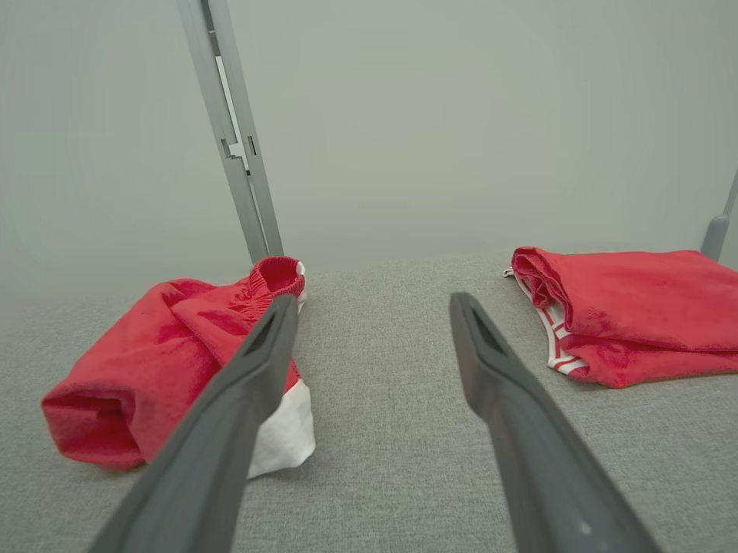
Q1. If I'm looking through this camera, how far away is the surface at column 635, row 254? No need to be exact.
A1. 37 cm.

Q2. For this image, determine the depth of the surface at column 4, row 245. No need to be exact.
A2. 79 cm.

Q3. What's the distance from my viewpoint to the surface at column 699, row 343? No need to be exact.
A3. 27 cm.

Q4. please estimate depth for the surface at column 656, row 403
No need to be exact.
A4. 25 cm.

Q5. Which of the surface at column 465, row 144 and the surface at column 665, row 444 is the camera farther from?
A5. The surface at column 465, row 144.

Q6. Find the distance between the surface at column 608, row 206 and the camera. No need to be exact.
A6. 79 cm.

